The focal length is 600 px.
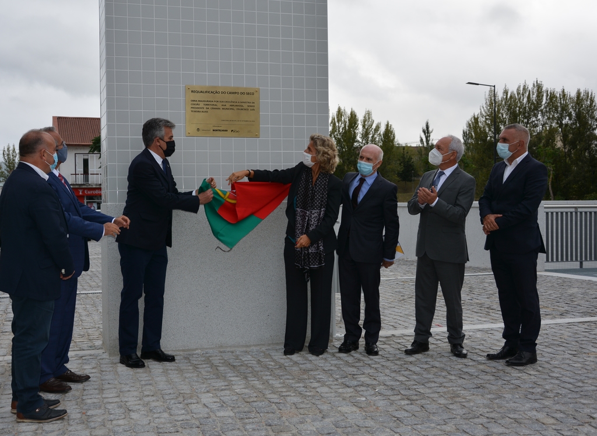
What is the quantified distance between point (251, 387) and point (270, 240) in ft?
6.48

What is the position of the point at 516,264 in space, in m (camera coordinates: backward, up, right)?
(-5.80, -0.46, 2.11)

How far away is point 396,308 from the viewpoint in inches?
361

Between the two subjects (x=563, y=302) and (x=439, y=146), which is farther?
(x=563, y=302)

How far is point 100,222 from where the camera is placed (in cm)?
539

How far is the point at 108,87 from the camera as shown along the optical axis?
6.14 meters

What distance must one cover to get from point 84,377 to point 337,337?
9.55 feet

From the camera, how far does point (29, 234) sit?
412cm

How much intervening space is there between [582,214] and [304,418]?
11665mm

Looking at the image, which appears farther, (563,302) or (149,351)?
(563,302)

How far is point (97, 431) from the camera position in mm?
4008

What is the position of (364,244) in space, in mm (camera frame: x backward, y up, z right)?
(-6168, -274, 683)

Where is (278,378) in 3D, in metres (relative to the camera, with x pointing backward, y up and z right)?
(-5.32, -1.42, -0.18)

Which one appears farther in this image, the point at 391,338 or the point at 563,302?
the point at 563,302

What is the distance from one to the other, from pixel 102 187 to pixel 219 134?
146 centimetres

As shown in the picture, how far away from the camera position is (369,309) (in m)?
6.32

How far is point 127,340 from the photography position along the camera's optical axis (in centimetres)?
573

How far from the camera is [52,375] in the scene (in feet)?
16.2

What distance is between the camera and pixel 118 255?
20.1 ft

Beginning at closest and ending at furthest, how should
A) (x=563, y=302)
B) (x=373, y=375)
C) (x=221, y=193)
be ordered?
(x=373, y=375) < (x=221, y=193) < (x=563, y=302)

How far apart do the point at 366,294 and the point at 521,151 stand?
212cm

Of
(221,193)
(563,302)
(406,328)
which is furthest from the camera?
(563,302)

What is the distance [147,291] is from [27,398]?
6.22ft
